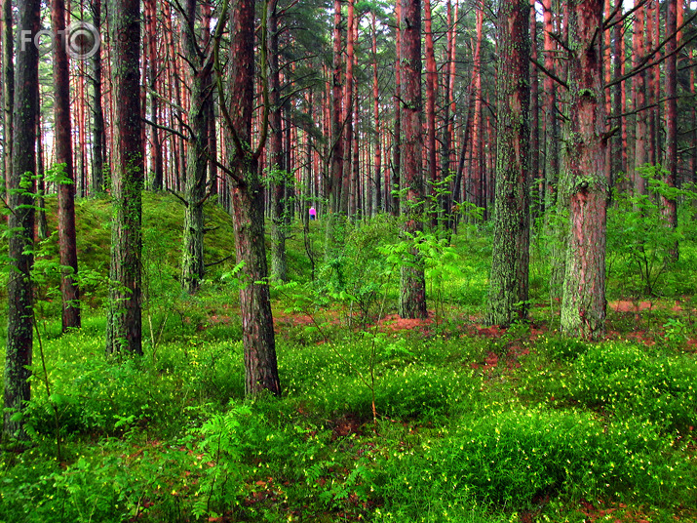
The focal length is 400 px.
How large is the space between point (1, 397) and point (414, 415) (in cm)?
510

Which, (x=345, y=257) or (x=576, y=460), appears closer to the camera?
(x=576, y=460)

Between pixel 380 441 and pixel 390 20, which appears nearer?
pixel 380 441

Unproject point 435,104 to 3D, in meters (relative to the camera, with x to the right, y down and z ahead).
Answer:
(4.29, -7.74, 19.86)

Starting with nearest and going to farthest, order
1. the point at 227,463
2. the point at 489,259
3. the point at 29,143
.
the point at 227,463
the point at 29,143
the point at 489,259

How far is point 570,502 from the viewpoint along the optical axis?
3.43 meters

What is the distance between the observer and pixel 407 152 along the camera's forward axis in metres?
10.0

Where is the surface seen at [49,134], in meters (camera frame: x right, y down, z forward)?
(-36.70, -15.60, 49.25)

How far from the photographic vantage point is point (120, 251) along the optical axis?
6855 mm

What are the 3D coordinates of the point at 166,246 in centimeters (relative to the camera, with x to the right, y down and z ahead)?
(-347, -29, 764)

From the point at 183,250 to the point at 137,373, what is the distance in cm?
637

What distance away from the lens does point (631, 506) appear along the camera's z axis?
3.38 metres

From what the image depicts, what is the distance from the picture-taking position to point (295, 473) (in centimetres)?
388

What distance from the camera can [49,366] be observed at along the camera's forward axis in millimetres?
5770

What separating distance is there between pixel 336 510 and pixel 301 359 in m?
3.45

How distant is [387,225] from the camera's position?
8.53 meters

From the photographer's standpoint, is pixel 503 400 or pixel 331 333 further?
pixel 331 333

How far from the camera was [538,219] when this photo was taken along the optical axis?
11.3 m

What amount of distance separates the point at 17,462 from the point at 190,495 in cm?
192

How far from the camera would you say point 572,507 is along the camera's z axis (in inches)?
134

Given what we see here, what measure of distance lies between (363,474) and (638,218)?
8.59 metres

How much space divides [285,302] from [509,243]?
6.28m

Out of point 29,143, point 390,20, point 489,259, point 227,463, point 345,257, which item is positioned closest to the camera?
point 227,463
